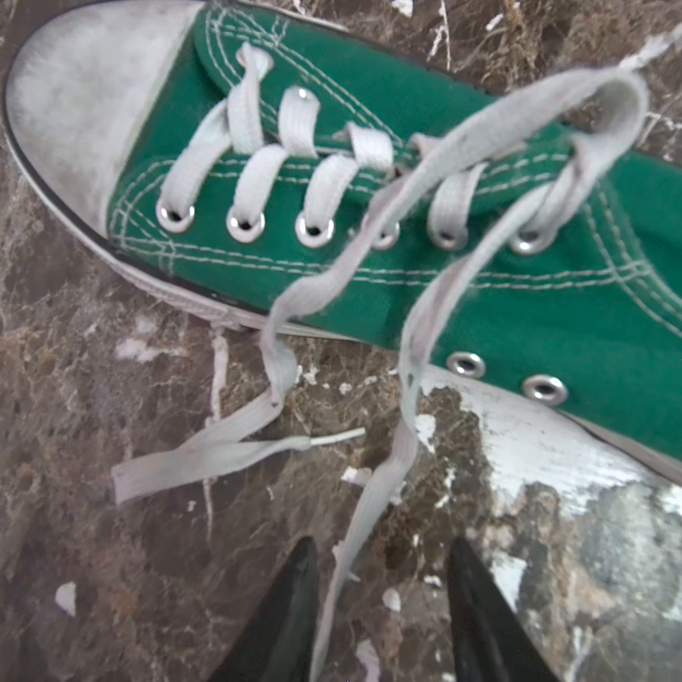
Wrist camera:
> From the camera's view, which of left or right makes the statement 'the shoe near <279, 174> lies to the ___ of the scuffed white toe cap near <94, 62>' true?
right
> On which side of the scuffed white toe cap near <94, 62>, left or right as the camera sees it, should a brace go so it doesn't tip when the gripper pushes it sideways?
left
